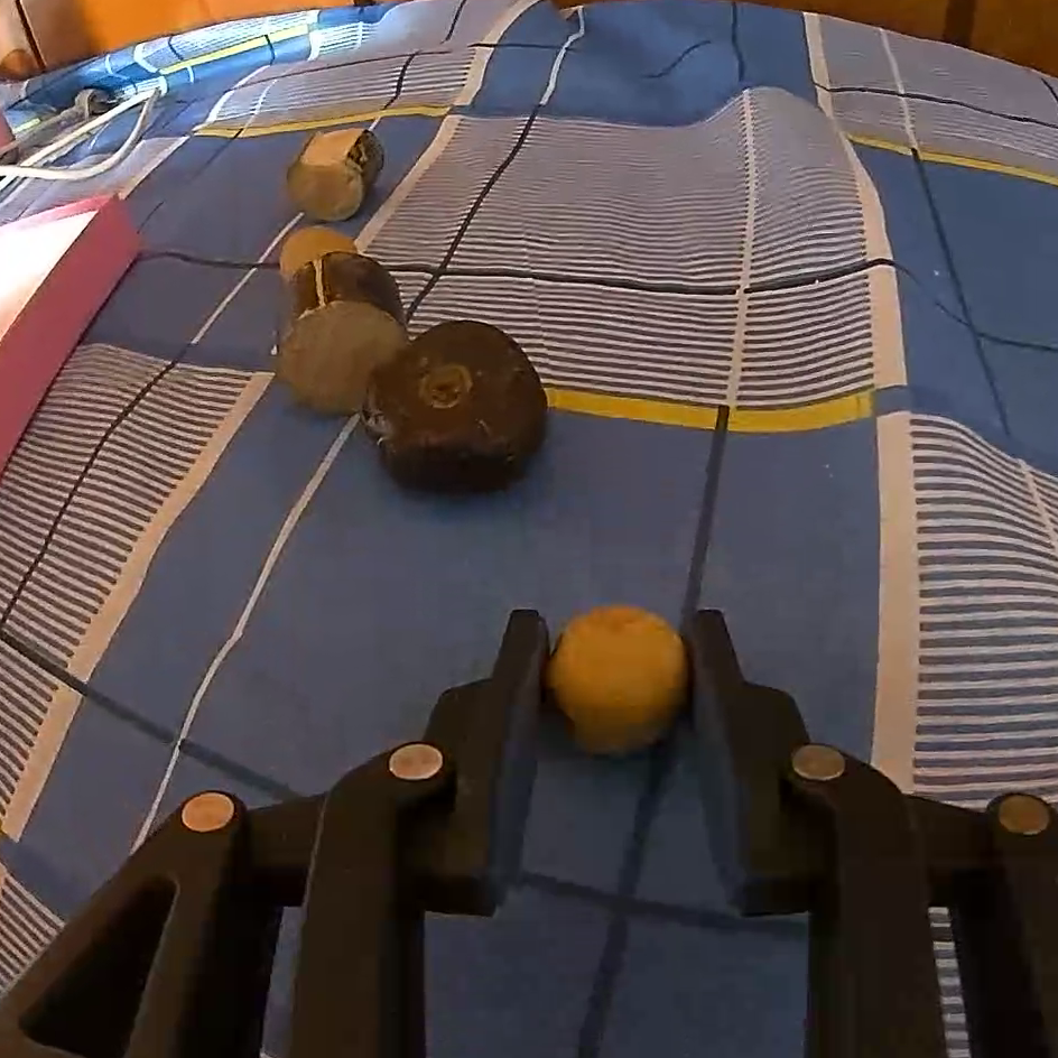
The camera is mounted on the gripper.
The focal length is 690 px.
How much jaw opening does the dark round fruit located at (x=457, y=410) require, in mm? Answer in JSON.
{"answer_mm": 38}
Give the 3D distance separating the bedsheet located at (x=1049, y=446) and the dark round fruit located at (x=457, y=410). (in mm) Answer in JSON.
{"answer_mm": 145}
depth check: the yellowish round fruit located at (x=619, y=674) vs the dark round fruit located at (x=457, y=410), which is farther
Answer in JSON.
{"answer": "dark round fruit"}
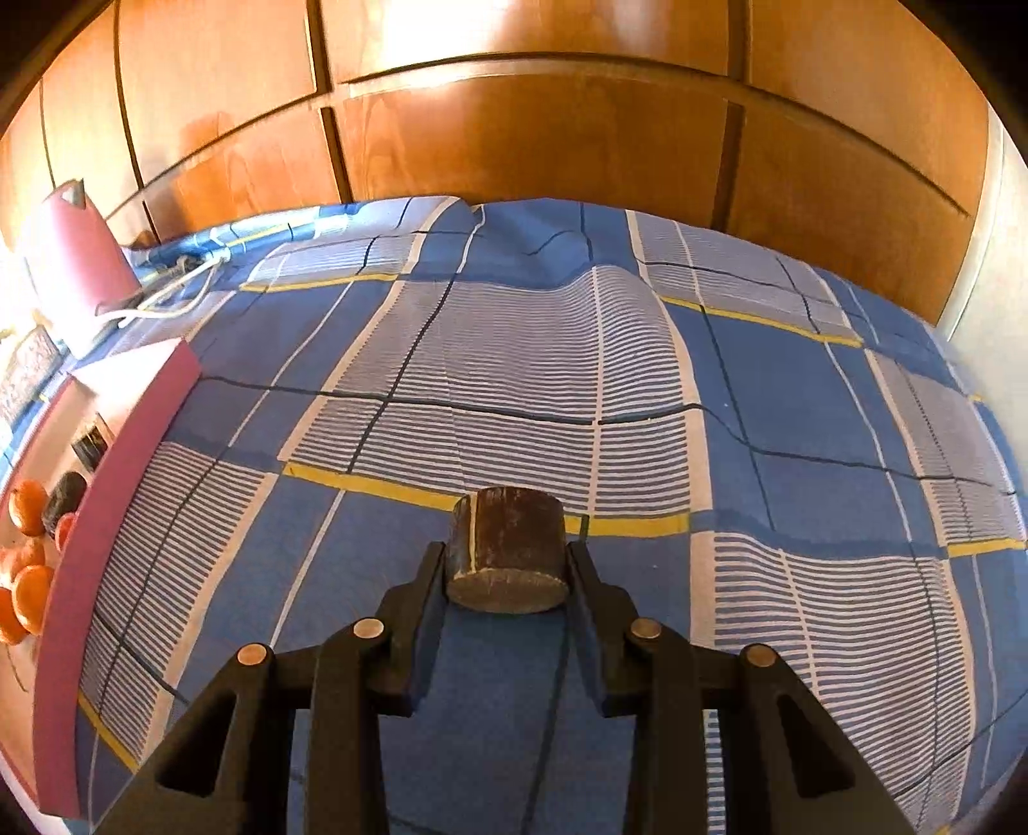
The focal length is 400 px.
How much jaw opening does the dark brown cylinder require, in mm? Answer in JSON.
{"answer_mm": 31}
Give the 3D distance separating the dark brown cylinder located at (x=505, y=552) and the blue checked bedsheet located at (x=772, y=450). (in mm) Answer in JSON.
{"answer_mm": 130}
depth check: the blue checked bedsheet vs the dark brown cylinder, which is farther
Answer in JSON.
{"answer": "blue checked bedsheet"}
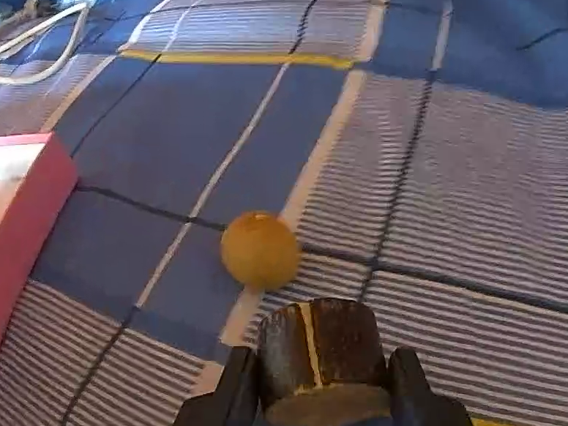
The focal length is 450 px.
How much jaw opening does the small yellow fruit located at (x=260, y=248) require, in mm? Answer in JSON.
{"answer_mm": 28}
